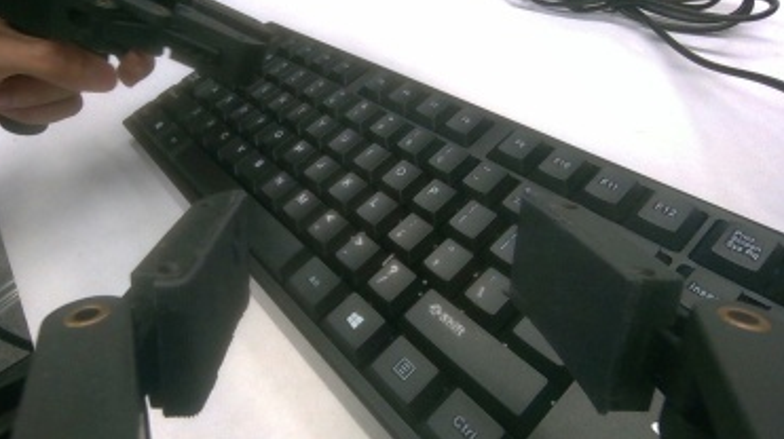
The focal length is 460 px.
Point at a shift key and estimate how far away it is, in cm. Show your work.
Pixel: (499, 376)
Edge pixels: (412, 309), (529, 402)
Size in pixels = √((529 - 412)² + (402 - 309)²) = 149 px
Actual size ≈ 4.3 cm
Depth = focal length · actual size / size in pixels = 460 · 4.3 / 149 = 13.3 cm
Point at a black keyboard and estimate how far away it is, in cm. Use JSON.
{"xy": [387, 174], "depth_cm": 19.8}
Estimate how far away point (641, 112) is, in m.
0.214
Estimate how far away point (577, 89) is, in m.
0.235
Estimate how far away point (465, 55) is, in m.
0.280
